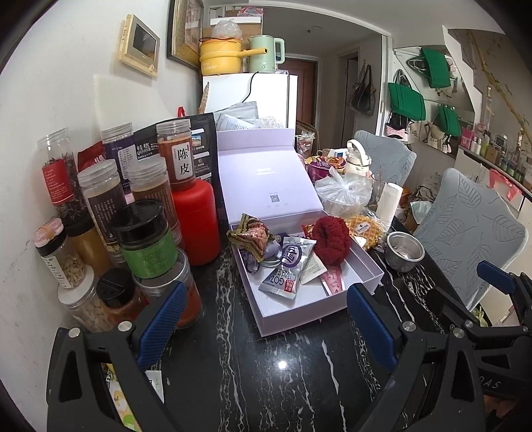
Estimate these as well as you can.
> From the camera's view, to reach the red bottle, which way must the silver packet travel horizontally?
left
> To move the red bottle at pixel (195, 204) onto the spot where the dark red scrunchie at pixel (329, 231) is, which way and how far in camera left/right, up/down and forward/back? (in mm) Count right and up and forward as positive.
+237, -46, +47
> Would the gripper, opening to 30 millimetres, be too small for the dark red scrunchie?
yes
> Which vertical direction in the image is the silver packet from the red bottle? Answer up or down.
down
